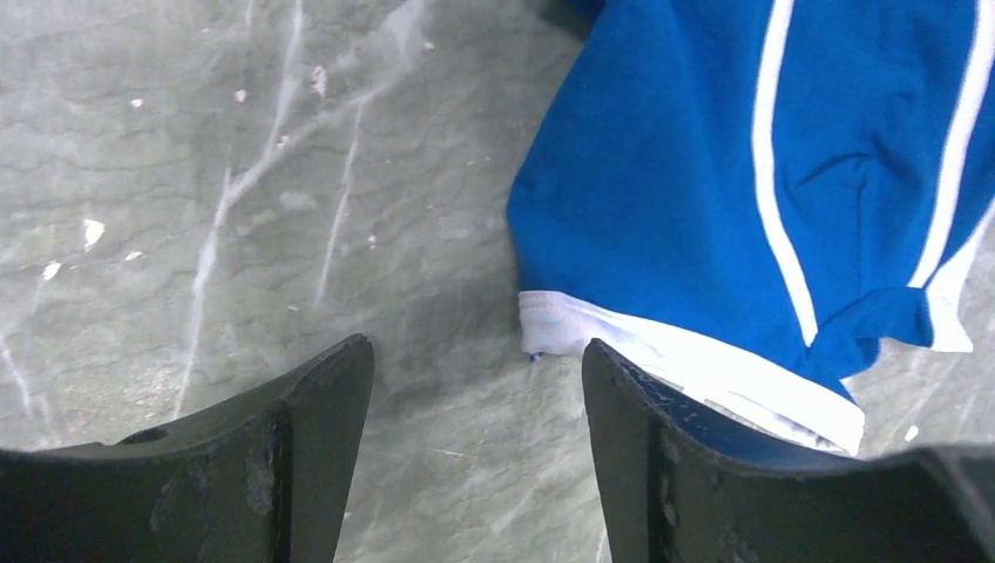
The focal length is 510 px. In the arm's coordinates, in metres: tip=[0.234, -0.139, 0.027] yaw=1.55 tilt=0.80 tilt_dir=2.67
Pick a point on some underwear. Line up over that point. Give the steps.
Underwear: pixel (751, 208)
Spot straight below the gripper: (454, 328)
Error right in the picture ≈ 0.111 m
Error up in the picture ≈ 0.038 m
Picture right, in the arm's axes = (cos(yaw), sin(yaw)) = (cos(1.55), sin(1.55)) = (0.021, 1.000)
Picture up, in the arm's axes = (-sin(yaw), cos(yaw)) = (-1.000, 0.021)
Move = error right · picture right + error up · picture up = 0.111 · (0.021, 1.000) + 0.038 · (-1.000, 0.021) = (-0.036, 0.112) m
New position = tip + move = (0.234, -0.139) + (-0.036, 0.112) = (0.198, -0.027) m
Distance to move = √((-0.036)² + 0.112²) = 0.118 m
Lined up before the move (within 0.02 m)? 0.118 ≥ 0.02, so no
